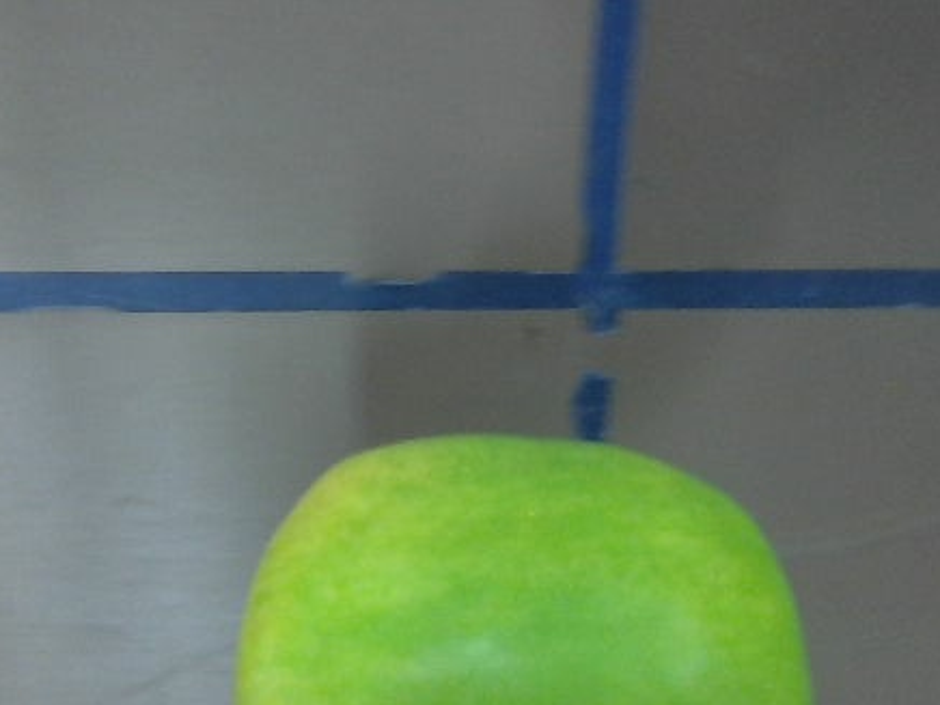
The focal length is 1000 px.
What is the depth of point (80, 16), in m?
0.234
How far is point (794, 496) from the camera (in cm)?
27.2
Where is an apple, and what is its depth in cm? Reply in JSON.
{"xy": [524, 678], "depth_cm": 12.0}
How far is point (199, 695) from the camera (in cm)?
27.8
